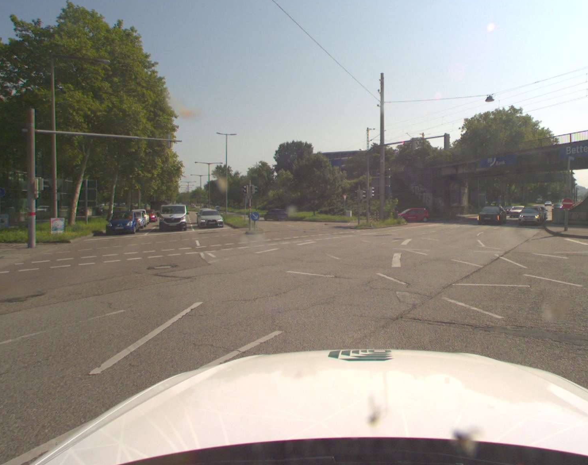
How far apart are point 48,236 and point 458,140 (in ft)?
219

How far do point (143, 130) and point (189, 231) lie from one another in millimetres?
7672

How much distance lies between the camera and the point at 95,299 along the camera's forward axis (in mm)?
8138

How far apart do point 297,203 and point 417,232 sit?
45.4 metres

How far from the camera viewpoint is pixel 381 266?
34.8ft

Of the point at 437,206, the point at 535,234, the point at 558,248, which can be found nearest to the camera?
the point at 558,248

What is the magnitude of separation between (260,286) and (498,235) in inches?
655

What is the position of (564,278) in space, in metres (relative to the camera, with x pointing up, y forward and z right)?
(-1.02, 7.71, 5.96)

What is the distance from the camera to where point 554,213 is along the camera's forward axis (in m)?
26.1

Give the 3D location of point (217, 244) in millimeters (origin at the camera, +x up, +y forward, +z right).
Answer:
(-519, 19341, -3480)

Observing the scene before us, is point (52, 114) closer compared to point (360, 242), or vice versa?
point (360, 242)

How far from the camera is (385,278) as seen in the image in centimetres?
863

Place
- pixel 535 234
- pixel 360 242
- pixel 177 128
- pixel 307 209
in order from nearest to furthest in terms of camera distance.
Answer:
pixel 360 242, pixel 535 234, pixel 177 128, pixel 307 209

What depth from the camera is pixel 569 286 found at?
691cm

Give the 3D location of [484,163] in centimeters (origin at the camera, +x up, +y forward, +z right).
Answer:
(709, 3714, 1993)

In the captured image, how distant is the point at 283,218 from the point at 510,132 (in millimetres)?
45537

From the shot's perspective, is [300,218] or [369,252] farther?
[300,218]

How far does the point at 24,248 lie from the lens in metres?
19.9

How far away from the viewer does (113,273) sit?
11.5 metres

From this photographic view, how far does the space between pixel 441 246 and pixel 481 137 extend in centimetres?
5887

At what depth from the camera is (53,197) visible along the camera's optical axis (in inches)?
920

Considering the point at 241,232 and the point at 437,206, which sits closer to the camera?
the point at 241,232

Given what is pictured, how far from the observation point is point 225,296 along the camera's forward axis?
25.2 ft
